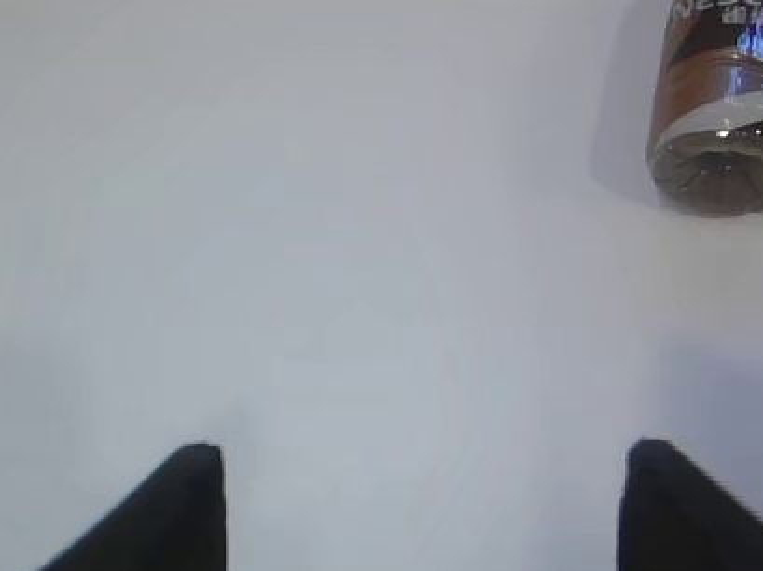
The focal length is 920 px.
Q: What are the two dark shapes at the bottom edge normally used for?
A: They look like gripper fingers, which are used for grasping and holding things.
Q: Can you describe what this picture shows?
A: A mostly empty pale surface is seen from above, with a partly visible labelled container at the upper right and two dark gripper tips at the bottom.
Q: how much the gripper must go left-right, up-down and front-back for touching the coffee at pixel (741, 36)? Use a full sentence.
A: My fingers reach the coffee at pixel (741, 36) once I move 4.6 inches to the right, 1.2 inches up and 9.3 inches forward.
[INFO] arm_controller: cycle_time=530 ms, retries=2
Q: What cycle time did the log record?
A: 530 ms
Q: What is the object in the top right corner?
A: It is part of a bottle or jar with a brown, black and white label.
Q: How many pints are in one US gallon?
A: 8 pints
